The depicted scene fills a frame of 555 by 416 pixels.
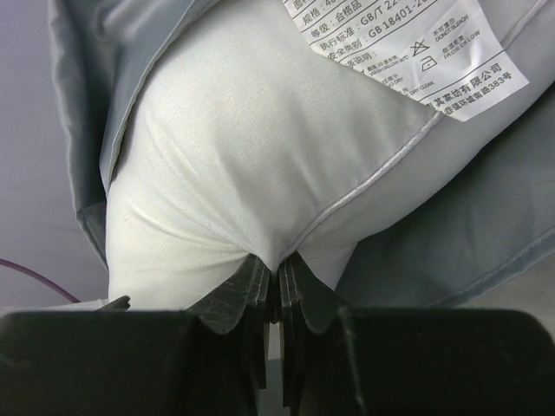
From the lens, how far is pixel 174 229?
13.7 centimetres

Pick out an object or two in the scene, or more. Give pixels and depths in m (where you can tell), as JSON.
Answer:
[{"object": "white care label", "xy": [416, 42], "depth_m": 0.106}, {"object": "pillowcase", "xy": [468, 234]}, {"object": "pillow", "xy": [234, 156], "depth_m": 0.117}]

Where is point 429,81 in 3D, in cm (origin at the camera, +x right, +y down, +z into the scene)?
(5.0, -4.1, 11.0)

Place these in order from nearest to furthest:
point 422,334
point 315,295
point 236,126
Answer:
1. point 422,334
2. point 315,295
3. point 236,126

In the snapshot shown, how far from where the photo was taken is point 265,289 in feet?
0.327

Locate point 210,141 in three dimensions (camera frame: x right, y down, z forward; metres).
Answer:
(-0.023, -0.022, 0.118)

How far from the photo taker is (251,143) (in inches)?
4.55

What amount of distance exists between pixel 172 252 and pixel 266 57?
0.276 feet

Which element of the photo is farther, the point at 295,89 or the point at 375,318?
the point at 295,89

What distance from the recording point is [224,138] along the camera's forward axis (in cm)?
11.6

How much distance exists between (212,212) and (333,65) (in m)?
0.066

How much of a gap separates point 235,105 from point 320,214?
0.050m

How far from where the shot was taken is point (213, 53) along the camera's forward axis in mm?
120

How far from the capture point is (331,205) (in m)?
0.128

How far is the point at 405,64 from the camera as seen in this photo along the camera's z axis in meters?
0.108

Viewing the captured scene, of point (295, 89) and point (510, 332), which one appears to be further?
point (295, 89)

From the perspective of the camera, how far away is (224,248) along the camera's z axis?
134mm

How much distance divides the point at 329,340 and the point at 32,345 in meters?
0.030
